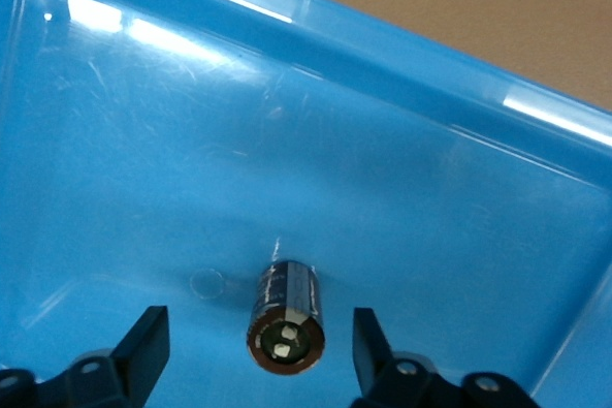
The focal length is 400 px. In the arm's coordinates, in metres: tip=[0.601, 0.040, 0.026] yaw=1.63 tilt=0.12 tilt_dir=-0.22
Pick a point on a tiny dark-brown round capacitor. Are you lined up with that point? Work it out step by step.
Tiny dark-brown round capacitor: pixel (287, 316)
Where the gripper would land: (259, 337)
Error right in the picture ~ 0.012 m
Error up in the picture ~ 0.015 m
Picture right, in the arm's axes = (cos(yaw), sin(yaw)) = (cos(1.63), sin(1.63)) = (-0.059, 0.998)
Picture up, in the arm's axes = (-sin(yaw), cos(yaw)) = (-0.998, -0.059)
Move = error right * picture right + error up * picture up = 0.012 * (-0.059, 0.998) + 0.015 * (-0.998, -0.059) = (-0.016, 0.011) m
New position = tip + move = (0.601, 0.040) + (-0.016, 0.011) = (0.585, 0.051) m
Length of the move = sqrt((-0.016)**2 + 0.011**2) = 0.019 m
Lined up (within 0.02 m)? 0.019 < 0.02, so yes
